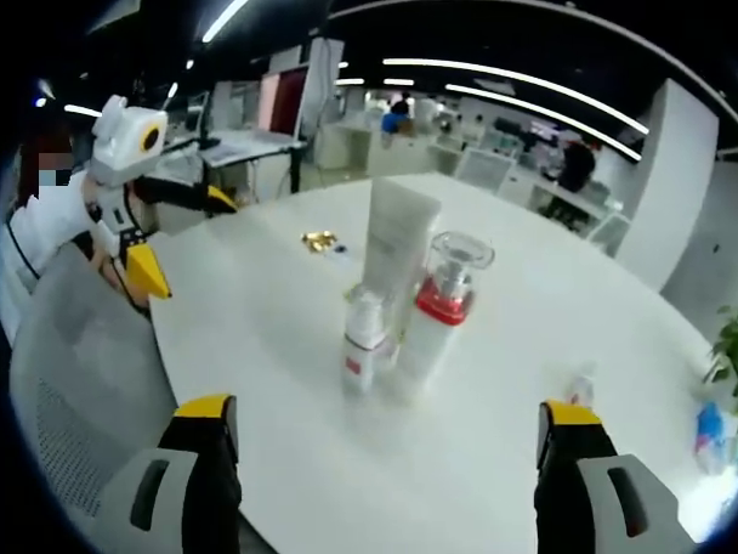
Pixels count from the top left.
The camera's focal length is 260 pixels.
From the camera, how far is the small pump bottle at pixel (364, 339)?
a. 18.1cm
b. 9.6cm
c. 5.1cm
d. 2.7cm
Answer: a
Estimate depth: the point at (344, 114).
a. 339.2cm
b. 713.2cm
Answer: a
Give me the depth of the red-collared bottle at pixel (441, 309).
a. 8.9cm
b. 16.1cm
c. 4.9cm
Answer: b
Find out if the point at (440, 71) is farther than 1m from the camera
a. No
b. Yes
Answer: b
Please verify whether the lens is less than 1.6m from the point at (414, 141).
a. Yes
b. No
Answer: b
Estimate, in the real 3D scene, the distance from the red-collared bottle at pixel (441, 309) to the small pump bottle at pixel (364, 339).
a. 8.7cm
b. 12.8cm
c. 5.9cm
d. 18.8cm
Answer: c
